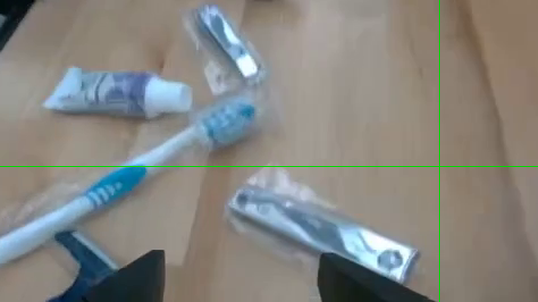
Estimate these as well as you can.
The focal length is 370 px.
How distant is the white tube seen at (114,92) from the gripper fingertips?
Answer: 14.7 cm.
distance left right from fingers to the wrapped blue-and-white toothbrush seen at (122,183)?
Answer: Left: 5.8 cm.
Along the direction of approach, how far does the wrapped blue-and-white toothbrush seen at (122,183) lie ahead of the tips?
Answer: 8.2 cm.
